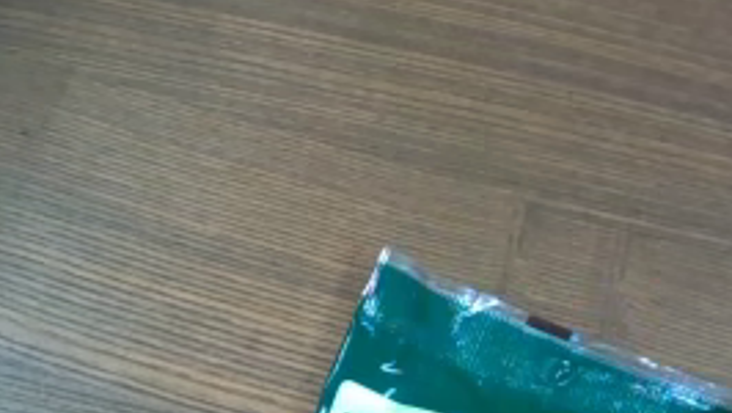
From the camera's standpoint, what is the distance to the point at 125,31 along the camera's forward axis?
1.020 ft

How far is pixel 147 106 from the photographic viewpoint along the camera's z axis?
30.5 cm

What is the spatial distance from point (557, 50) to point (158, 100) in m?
0.145

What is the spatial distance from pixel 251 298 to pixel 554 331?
0.328ft

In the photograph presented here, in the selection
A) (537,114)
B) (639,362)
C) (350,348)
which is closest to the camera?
(350,348)

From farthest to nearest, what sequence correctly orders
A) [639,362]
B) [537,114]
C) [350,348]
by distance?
[537,114] > [639,362] > [350,348]

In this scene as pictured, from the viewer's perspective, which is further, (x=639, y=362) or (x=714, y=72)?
(x=714, y=72)

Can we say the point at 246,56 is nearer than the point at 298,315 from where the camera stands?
No

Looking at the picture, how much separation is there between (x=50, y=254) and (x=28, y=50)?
0.074 metres

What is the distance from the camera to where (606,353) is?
307mm

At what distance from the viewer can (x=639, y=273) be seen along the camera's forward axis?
0.321 meters

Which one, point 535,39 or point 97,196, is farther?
point 535,39

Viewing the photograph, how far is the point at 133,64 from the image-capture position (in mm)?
308

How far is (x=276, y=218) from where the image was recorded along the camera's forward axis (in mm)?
302

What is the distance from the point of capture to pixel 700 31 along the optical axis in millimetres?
353

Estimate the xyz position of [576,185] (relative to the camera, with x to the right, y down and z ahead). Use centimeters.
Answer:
(7.1, -0.7, 32.6)

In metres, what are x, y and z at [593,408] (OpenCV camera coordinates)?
(0.070, 0.064, 0.295)

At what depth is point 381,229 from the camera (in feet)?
1.010

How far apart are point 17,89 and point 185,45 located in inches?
2.39

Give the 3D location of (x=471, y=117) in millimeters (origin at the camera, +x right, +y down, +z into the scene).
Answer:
(36, -31, 326)

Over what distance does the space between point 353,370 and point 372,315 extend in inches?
0.77

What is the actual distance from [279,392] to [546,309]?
9.4 cm

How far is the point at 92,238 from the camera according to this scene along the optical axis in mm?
288
